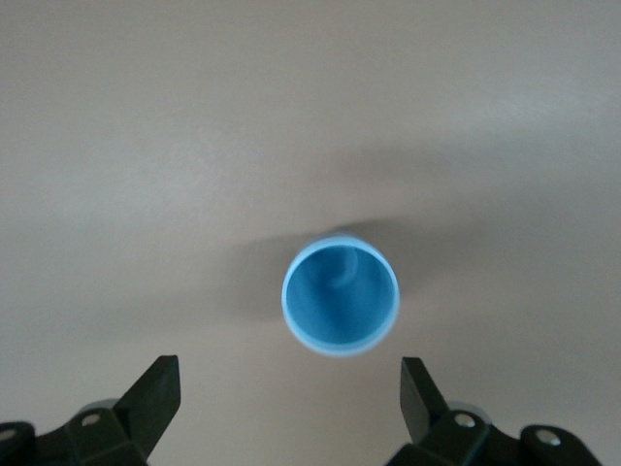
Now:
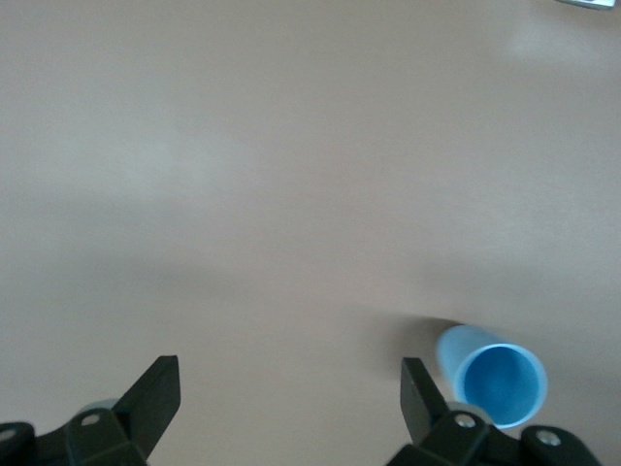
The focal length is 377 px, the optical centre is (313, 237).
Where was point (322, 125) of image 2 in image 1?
[536, 87]
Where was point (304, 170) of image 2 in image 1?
[527, 152]
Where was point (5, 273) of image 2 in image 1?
[192, 397]
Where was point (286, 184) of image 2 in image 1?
[509, 177]
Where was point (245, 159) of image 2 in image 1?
[449, 163]
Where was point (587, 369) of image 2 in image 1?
out of view
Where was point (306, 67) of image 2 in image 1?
[497, 17]
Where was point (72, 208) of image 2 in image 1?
[247, 296]
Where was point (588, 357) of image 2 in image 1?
out of view
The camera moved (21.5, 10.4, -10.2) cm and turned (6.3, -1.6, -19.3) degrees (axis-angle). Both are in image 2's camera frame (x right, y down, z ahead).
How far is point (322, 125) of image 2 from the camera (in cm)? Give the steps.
Match in image 1: (536, 87)
Lens distortion: small
With the camera's turn undone = (536, 87) rotated by (-6.3, 1.6, 19.3) degrees = (575, 212)
Disparity in x = 575 - 322 = 253 px
Pixels from centre = 575 - 313 = 262 px
Depth = (focal length × move right - pixels from centre × move ahead) / disparity = (377 × 21.5 - 262 × (-10.2)) / 253 = (8105.5 - (-2672.4)) / 253 = 10777.9 / 253 = 42.6 cm
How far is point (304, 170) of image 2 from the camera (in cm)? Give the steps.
Match in image 1: (527, 152)
Lens distortion: small
With the camera's turn undone = (527, 152) rotated by (-6.3, 1.6, 19.3) degrees = (549, 270)
Disparity in x = 549 - 304 = 245 px
Pixels from centre = 549 - 313 = 236 px
Depth = (focal length × move right - pixels from centre × move ahead) / disparity = (377 × 21.5 - 236 × (-10.2)) / 245 = (8105.5 - (-2407.2)) / 245 = 10512.7 / 245 = 42.9 cm
